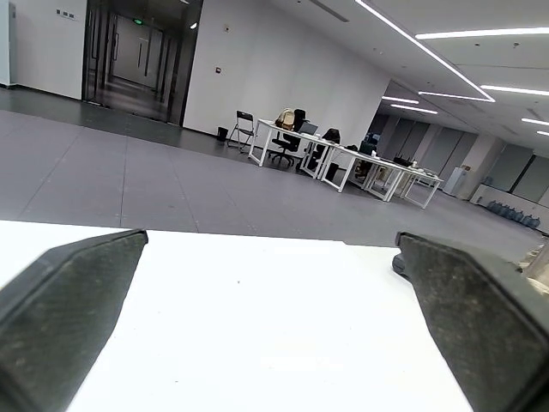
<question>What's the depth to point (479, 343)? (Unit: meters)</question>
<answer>0.063 meters</answer>
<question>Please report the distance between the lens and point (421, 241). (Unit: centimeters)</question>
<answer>8.5 centimeters</answer>
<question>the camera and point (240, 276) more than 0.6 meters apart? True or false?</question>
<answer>false</answer>
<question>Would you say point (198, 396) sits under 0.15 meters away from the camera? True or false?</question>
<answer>false</answer>
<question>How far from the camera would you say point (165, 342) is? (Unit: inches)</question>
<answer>10.5 inches</answer>
